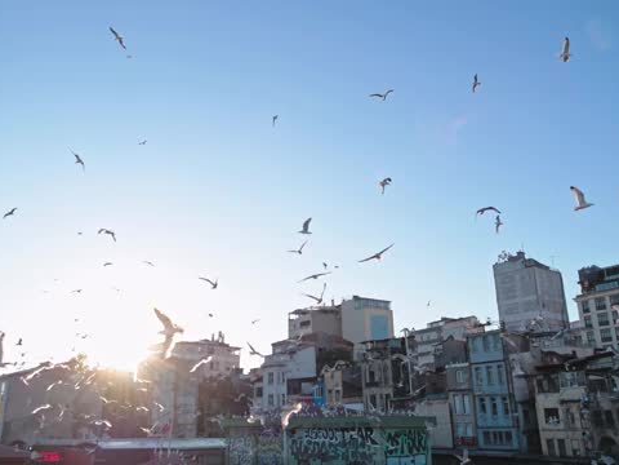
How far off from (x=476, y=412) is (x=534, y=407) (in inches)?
188

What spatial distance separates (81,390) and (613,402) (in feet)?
169

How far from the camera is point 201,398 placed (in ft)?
245

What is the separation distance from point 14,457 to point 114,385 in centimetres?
4222

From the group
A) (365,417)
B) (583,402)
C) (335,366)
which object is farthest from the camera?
(335,366)

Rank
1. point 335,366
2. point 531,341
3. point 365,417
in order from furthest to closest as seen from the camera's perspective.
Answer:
point 335,366 > point 531,341 > point 365,417

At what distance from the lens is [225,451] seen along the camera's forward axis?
4836cm

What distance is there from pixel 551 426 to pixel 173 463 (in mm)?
29023

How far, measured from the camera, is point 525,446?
48.1 meters

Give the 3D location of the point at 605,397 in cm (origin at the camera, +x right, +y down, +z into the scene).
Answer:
(2131, 1187, 4316)

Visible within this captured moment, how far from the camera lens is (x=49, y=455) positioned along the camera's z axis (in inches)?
1481

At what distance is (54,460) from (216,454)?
532 inches

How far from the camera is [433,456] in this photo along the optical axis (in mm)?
52791

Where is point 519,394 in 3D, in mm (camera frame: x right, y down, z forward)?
(17589, 13633, 49983)

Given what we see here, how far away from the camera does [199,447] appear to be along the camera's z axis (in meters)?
45.8

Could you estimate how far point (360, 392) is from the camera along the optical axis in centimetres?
6422

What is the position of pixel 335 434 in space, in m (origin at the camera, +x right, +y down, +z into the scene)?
(1.72, 13.32, 38.57)

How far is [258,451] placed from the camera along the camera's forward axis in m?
45.8

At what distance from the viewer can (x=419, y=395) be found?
57.8 meters

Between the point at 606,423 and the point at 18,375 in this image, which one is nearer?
the point at 606,423

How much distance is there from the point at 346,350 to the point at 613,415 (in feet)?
127

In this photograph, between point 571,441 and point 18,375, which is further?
point 18,375

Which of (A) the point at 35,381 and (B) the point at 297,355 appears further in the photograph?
(B) the point at 297,355
